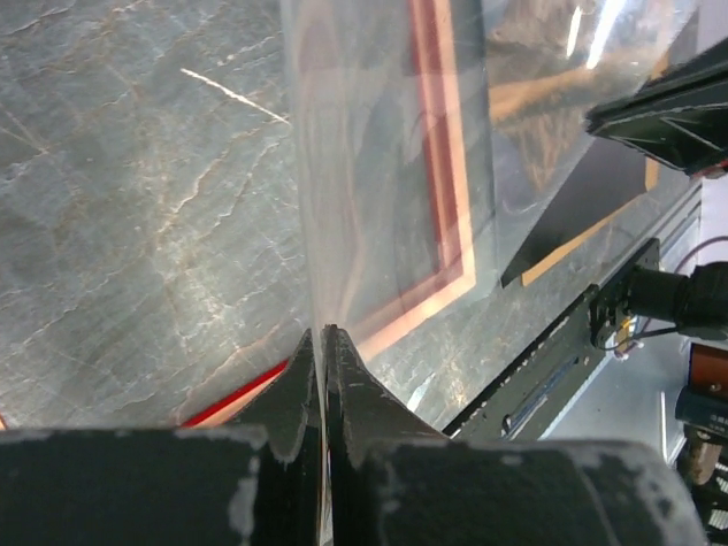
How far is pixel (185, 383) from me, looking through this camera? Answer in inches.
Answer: about 10.5 inches
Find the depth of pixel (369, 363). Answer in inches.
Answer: about 14.4 inches
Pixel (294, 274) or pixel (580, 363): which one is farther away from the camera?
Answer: pixel (580, 363)
